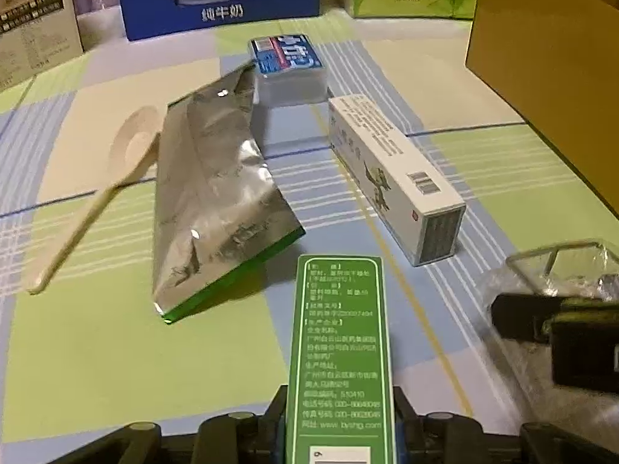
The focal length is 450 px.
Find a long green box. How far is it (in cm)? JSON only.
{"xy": [341, 360], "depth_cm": 12.0}
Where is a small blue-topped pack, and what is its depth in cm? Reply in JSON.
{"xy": [289, 67], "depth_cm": 30.9}
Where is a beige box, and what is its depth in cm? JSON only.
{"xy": [14, 4], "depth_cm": 29.8}
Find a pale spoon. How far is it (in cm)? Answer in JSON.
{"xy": [133, 145], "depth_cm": 27.7}
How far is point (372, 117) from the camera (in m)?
0.264
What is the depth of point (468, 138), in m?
0.319
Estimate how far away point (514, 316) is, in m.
0.150
